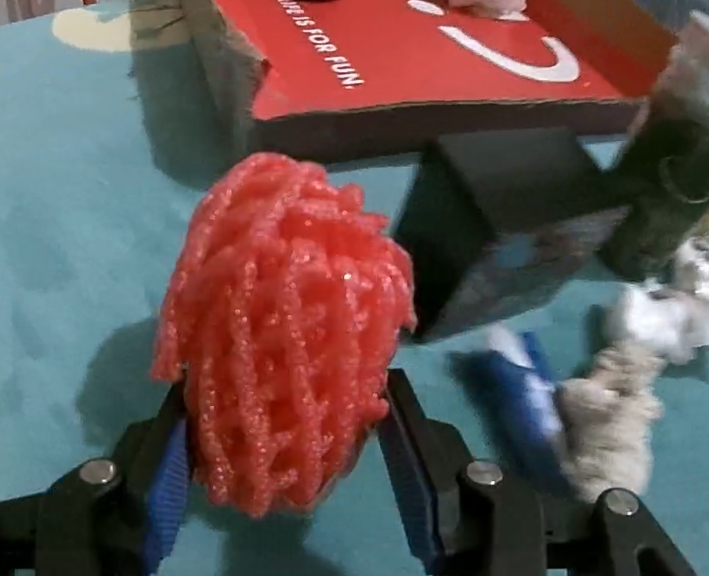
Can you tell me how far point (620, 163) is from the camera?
0.648 ft

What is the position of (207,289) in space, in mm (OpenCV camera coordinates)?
(-26, 0, 84)

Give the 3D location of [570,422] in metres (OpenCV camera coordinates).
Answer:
(0.075, 0.046, 0.150)

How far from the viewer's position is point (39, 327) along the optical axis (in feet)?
0.484

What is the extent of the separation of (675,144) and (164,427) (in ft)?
0.683

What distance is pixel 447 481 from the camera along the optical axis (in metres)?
0.080

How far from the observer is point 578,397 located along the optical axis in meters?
0.149

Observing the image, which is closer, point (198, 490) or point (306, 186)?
point (306, 186)

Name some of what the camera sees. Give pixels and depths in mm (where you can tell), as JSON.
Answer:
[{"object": "coral foam mesh ball", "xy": [280, 335]}, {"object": "blue pouch", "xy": [515, 407], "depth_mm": 154}, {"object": "black box", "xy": [500, 226], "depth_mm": 125}, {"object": "frayed beige fabric scrap", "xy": [610, 413], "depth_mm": 132}]

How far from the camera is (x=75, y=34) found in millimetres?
263

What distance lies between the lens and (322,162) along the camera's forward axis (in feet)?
0.709

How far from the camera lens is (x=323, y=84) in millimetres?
252

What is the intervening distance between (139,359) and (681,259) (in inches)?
10.11

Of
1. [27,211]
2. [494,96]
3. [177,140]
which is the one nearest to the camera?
[27,211]

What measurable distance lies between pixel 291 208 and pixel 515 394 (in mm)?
109

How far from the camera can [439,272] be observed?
0.150 metres

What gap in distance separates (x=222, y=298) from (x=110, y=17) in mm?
324

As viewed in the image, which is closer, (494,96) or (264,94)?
(264,94)
